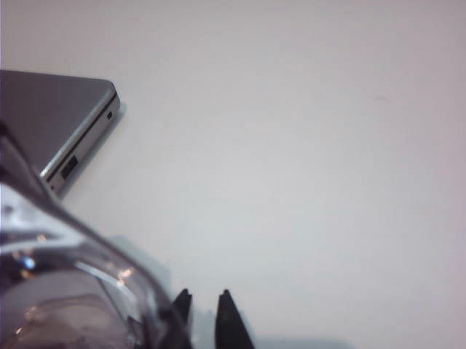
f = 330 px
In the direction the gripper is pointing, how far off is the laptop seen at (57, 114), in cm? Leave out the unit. 11.9
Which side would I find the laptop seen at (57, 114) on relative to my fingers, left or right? left
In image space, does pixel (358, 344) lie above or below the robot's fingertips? below
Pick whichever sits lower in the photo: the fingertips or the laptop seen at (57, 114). the fingertips
